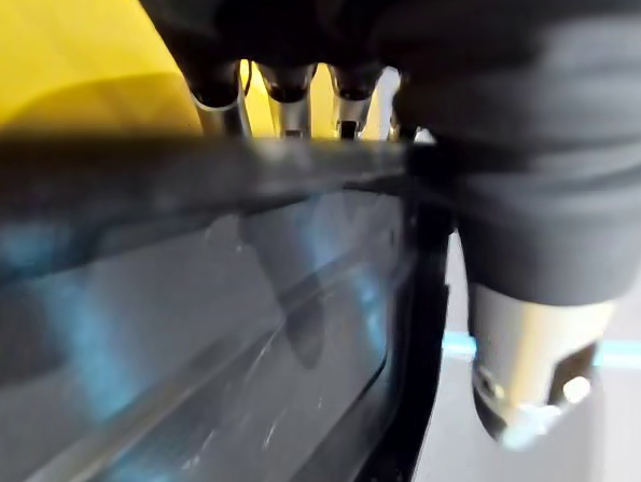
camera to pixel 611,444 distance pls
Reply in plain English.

Maybe 16.3in.

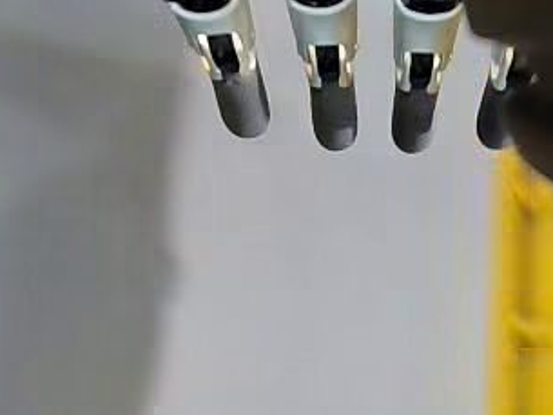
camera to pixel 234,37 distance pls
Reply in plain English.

Maybe 5.4in.

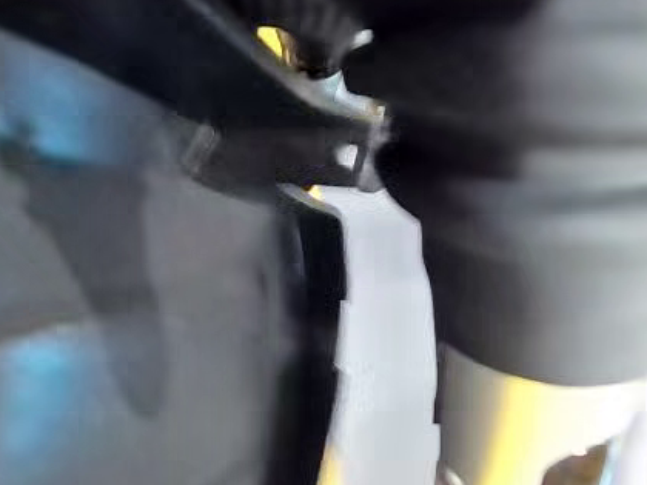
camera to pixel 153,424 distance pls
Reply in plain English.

Maybe 6.1in.

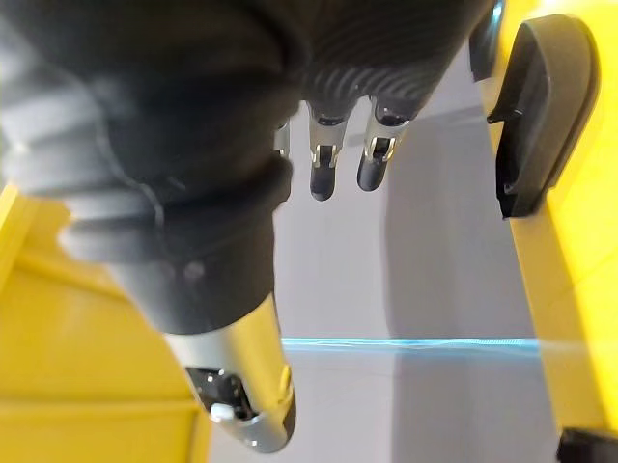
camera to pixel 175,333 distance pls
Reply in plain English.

Maybe 2.9in.

